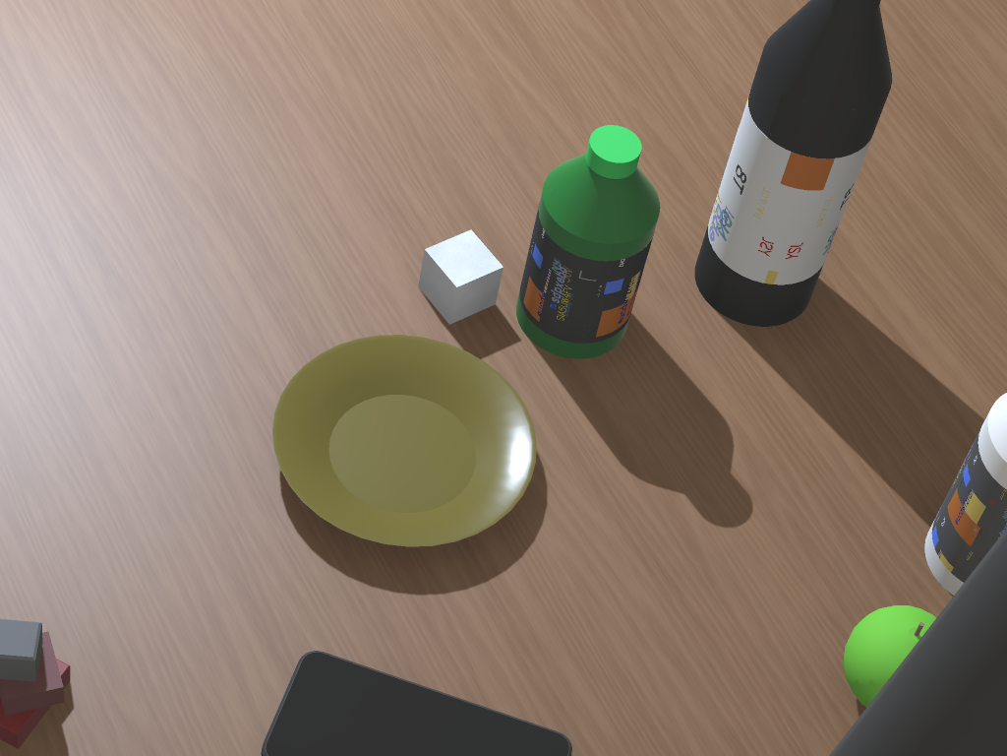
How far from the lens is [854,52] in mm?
1224

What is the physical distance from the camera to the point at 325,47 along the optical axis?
1.485m

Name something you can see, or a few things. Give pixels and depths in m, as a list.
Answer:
- plate (404, 440): 1.282 m
- bottle (588, 248): 1.269 m

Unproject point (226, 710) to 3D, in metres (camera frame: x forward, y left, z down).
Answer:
(1.159, 0.145, 0.174)

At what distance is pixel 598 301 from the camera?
1.304m

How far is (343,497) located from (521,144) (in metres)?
0.321

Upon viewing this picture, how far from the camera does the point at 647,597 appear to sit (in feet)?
4.076

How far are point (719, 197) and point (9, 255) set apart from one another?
0.431 m

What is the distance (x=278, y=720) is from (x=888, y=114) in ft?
2.113

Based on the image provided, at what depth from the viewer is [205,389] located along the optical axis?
129.0 cm

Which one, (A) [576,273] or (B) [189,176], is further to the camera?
(B) [189,176]

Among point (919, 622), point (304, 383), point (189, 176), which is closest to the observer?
point (919, 622)

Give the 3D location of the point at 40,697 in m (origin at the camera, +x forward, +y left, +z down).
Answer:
(1.119, 0.234, 0.162)

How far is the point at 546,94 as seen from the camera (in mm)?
1487

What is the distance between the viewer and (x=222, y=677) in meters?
1.171

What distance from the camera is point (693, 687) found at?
120.9cm

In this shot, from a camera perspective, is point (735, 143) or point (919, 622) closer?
point (919, 622)

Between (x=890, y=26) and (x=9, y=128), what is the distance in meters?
0.625
